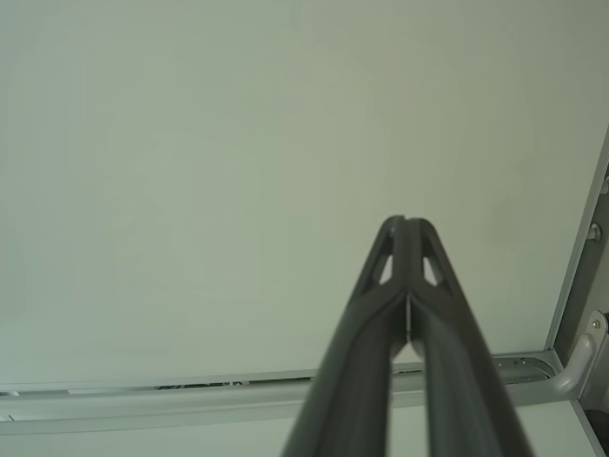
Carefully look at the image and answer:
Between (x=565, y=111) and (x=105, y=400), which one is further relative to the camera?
(x=105, y=400)

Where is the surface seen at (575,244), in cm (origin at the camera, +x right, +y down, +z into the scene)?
(50.0, 3.4, 71.3)

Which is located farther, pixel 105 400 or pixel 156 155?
pixel 105 400

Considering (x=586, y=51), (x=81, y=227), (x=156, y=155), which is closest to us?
(x=586, y=51)

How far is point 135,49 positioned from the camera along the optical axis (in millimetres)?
598

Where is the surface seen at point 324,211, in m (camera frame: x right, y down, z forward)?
(0.035, -0.028, 0.718)

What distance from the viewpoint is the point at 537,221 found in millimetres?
691

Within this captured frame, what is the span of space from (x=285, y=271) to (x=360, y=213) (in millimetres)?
179

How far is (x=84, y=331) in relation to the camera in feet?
2.97

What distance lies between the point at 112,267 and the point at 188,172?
0.24 m

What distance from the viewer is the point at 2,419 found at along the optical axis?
35.42 inches

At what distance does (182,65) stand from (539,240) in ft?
2.13

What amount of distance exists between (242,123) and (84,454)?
620 mm

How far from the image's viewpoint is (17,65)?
2.038 feet

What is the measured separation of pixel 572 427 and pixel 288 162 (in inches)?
26.89

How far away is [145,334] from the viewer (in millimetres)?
902

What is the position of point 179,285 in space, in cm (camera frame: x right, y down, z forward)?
(-21.5, 9.9, 82.2)

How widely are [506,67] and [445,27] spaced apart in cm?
10.9

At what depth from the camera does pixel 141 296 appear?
2.774ft

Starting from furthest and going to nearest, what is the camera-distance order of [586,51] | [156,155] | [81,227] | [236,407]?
[236,407] > [81,227] > [156,155] > [586,51]

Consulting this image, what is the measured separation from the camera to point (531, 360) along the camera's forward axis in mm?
870

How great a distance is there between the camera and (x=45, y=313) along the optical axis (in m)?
0.88

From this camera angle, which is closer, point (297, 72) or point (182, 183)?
point (297, 72)
